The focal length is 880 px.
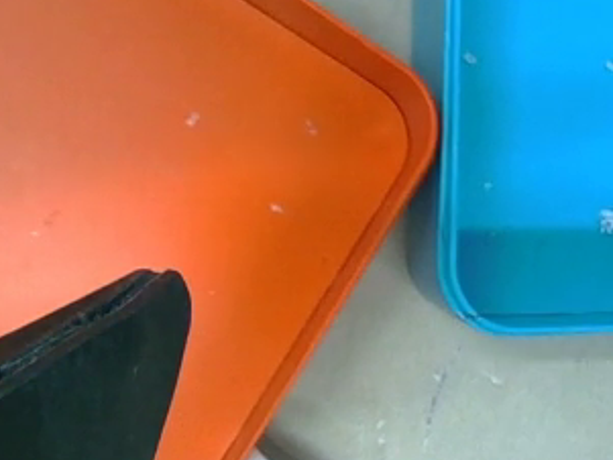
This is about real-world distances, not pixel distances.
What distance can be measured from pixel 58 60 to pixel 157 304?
0.575ft

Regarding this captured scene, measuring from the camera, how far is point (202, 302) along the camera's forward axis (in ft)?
0.983

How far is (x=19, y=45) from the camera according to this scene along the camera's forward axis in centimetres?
29.5

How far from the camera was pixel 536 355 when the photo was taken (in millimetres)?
308

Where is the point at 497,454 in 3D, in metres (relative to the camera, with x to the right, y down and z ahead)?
(0.068, 0.079, 0.309)

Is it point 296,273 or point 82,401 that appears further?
point 296,273

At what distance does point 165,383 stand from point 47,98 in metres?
0.171

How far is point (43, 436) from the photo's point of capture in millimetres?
111

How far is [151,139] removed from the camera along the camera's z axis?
298mm

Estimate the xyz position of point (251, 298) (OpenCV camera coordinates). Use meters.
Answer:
(-0.016, 0.022, 0.300)

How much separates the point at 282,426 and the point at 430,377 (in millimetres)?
52

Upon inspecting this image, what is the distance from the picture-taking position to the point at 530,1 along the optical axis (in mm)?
303

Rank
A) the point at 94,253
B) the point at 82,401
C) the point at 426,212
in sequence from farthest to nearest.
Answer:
the point at 94,253, the point at 426,212, the point at 82,401

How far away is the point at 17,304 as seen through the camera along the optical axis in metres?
0.297

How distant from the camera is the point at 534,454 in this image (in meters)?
0.309

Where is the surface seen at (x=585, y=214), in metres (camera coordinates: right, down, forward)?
(0.101, -0.005, 0.306)

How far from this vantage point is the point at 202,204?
299 millimetres

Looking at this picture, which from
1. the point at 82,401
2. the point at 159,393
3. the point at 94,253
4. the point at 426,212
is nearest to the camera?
the point at 82,401

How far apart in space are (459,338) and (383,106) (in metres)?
0.085

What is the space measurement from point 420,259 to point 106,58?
12.0cm

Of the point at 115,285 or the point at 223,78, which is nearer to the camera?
the point at 115,285

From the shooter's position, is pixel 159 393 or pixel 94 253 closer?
pixel 159 393

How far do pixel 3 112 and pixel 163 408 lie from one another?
0.175 meters
